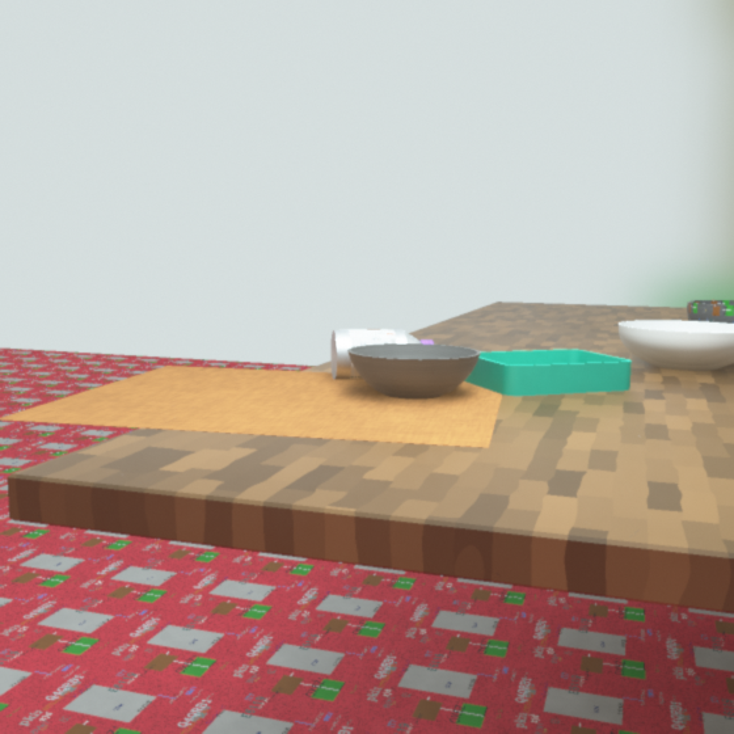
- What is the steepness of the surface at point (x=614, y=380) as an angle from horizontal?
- 90 deg
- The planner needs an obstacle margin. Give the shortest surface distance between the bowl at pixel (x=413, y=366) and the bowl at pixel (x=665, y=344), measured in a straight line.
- 0.266 meters
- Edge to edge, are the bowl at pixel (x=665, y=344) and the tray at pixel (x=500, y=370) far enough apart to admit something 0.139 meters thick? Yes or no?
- no
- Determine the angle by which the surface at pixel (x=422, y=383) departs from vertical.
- 39 deg
